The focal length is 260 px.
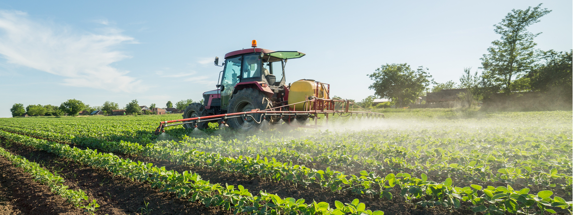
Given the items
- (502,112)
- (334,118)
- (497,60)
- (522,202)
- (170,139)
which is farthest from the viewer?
(497,60)

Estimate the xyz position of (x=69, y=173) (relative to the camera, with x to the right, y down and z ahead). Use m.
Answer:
(-3.68, 1.12, 4.42)

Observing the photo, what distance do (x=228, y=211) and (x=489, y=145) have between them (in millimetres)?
4444

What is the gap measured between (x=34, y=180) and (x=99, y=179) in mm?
1062

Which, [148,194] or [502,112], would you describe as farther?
[502,112]

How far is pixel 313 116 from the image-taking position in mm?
7703

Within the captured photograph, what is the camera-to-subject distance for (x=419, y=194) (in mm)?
2400

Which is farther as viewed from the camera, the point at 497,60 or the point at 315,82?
the point at 497,60

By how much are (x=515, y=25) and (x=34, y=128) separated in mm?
36624

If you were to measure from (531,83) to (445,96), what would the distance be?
1390cm

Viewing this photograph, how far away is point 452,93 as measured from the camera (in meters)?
35.8

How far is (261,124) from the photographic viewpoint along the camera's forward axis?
648 cm

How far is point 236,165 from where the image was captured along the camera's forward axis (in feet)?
11.8

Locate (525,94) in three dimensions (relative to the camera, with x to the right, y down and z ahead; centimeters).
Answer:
(2016, -109, 2189)

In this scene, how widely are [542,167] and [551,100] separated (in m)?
24.8

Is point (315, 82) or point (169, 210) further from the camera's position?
point (315, 82)

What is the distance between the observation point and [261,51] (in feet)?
24.2

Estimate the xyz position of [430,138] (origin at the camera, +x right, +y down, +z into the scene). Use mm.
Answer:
(2937, 633, 5305)

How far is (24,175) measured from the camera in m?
4.46

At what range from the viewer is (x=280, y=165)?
10.5 ft

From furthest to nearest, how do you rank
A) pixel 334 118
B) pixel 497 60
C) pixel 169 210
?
pixel 497 60 > pixel 334 118 > pixel 169 210

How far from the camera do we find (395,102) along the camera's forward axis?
3731cm

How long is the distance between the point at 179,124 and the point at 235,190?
3098 mm
